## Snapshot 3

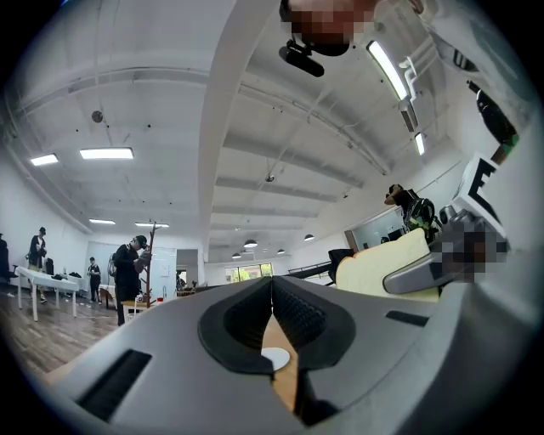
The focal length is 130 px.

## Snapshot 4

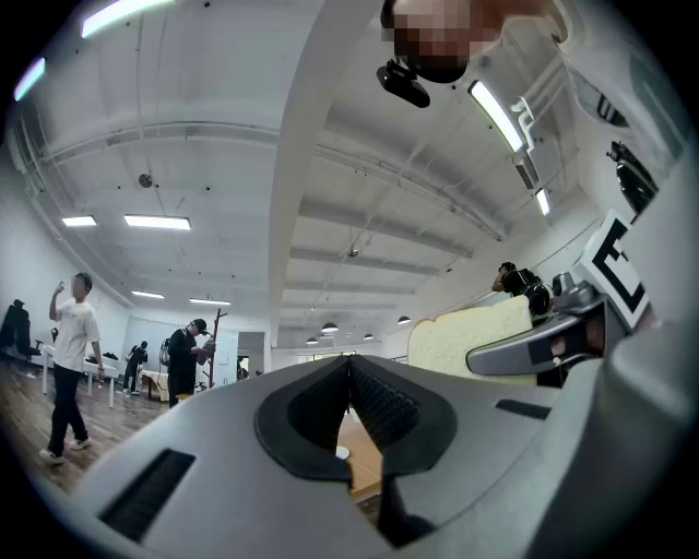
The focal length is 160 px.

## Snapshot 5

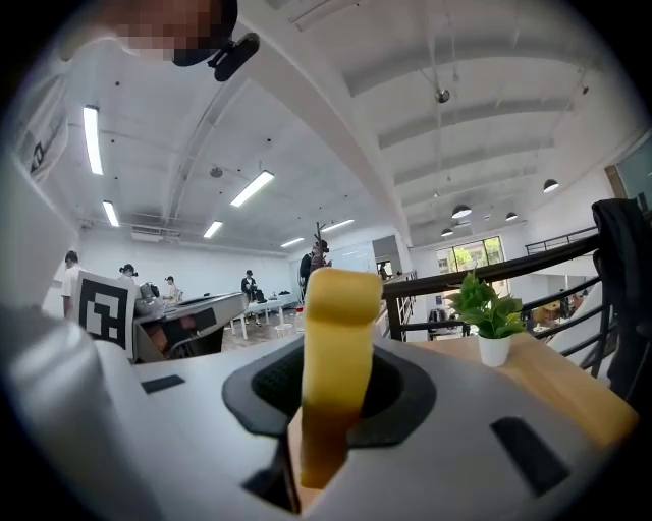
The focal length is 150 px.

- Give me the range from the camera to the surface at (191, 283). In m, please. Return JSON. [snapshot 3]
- {"result_m": 4.55}
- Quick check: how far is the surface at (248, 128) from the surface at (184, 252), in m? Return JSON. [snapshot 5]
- {"result_m": 4.74}
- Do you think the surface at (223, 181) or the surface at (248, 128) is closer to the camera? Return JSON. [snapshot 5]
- {"result": "surface at (248, 128)"}
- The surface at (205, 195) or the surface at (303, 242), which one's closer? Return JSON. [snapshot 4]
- {"result": "surface at (205, 195)"}
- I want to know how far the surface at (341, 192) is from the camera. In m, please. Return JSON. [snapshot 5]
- {"result_m": 4.68}
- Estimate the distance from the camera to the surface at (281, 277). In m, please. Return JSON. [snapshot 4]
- {"result_m": 1.96}
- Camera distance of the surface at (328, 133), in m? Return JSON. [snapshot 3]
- {"result_m": 2.51}
